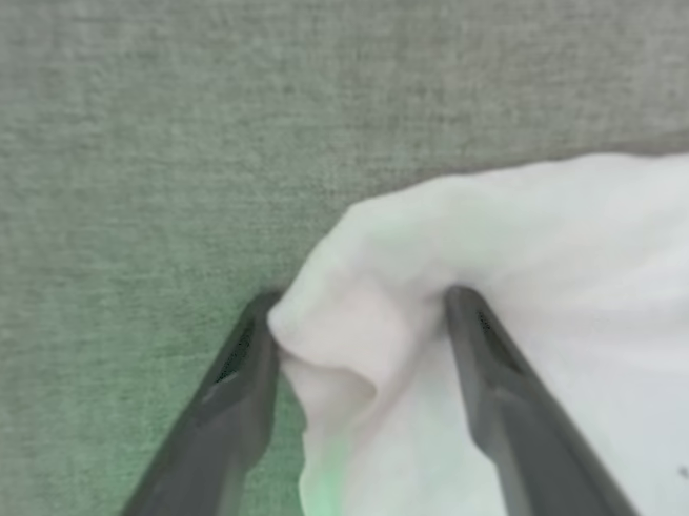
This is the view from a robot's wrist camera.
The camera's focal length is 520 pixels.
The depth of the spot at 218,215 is 93 mm.
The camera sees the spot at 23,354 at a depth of 99 mm.
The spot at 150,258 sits 95 mm from the camera.
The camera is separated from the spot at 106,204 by 93 mm.
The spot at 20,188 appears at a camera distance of 93 mm.
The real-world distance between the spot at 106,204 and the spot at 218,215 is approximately 20 mm.
